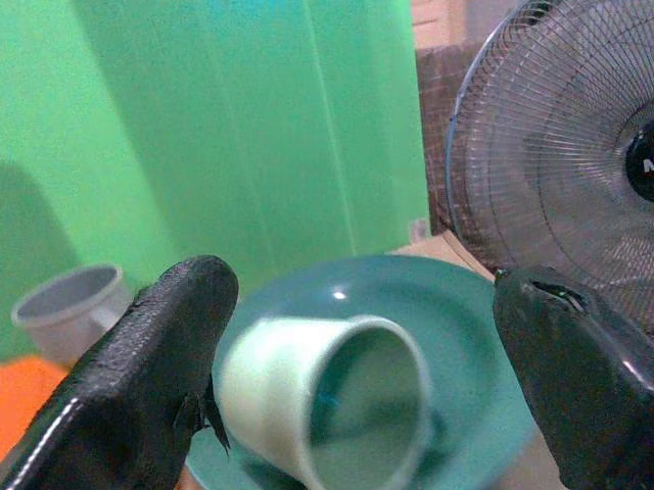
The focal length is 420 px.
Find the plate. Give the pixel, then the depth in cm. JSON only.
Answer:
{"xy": [409, 296], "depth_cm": 34.1}

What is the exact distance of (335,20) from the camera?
1.116 feet

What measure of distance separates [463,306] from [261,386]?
172 mm

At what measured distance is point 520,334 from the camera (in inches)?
3.42

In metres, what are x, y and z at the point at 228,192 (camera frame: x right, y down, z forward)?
(-0.093, -0.047, 0.379)

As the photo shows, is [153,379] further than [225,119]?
No

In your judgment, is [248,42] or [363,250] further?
[363,250]

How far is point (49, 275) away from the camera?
0.374m

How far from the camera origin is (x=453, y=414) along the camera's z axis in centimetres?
22.1

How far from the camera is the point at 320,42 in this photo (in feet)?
1.131

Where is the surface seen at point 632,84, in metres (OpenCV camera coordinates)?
(0.317, -0.168, 0.436)

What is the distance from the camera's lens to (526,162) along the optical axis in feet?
1.577

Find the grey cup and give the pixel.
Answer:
(66, 307)

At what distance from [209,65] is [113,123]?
0.092 meters

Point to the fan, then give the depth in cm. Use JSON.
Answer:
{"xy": [557, 153], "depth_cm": 47.6}

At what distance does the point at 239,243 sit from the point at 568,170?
14.92 inches

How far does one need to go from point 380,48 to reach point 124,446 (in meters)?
0.363

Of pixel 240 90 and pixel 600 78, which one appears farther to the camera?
pixel 600 78

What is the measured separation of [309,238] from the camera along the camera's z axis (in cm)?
40.8

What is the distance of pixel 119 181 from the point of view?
35.9 cm
